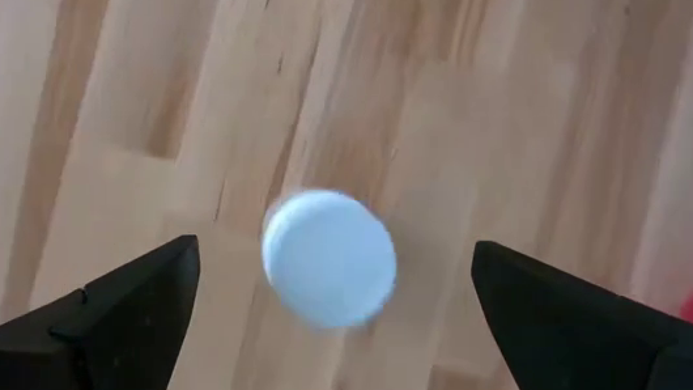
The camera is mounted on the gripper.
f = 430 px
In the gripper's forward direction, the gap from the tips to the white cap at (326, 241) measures 0.9 centimeters.
